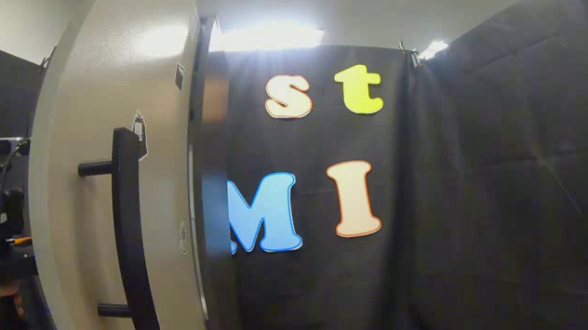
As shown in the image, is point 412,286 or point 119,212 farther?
point 412,286

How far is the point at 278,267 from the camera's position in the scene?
36.45 inches

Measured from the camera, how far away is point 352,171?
1.05 metres

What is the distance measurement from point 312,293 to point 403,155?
0.66 meters

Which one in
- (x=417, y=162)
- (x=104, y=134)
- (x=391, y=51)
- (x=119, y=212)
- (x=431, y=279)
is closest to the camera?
(x=119, y=212)

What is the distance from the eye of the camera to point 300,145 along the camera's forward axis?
3.602 feet

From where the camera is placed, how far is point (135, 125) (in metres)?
0.24

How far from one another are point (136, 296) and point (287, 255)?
0.85m

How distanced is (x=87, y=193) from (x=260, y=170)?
90.7 cm

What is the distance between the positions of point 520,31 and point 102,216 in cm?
101.7

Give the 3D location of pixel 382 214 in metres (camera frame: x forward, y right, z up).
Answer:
(0.995, 0.311, -0.192)

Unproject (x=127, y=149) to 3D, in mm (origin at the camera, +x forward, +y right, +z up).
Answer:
(157, -98, 15)

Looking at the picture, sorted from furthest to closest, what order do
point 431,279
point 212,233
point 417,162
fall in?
point 417,162 → point 431,279 → point 212,233

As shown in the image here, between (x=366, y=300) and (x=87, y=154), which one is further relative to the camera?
(x=366, y=300)

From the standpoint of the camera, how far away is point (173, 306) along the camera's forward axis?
0.28m

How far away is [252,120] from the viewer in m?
1.14

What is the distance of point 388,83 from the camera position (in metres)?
1.20

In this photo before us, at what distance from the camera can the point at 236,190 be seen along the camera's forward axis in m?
1.03

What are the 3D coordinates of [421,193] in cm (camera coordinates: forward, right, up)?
(96.7, 44.6, -10.4)

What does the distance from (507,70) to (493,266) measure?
0.65 metres

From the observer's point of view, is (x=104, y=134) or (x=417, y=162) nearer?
(x=104, y=134)

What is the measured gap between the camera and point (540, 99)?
1.817 ft

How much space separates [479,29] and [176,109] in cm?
96.6
